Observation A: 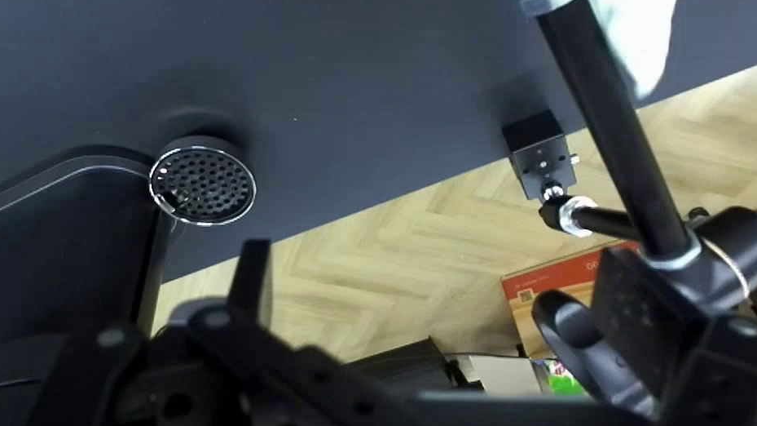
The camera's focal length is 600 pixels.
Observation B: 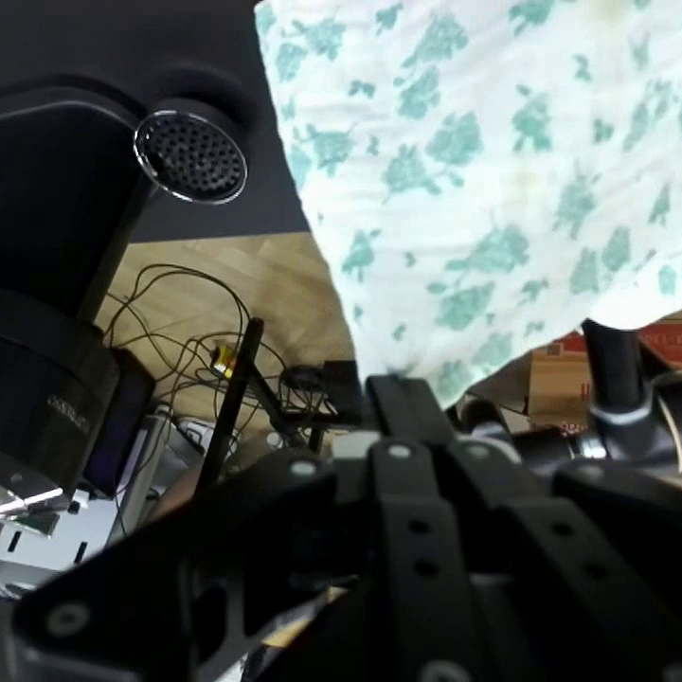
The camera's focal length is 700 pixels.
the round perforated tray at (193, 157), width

0.091 metres

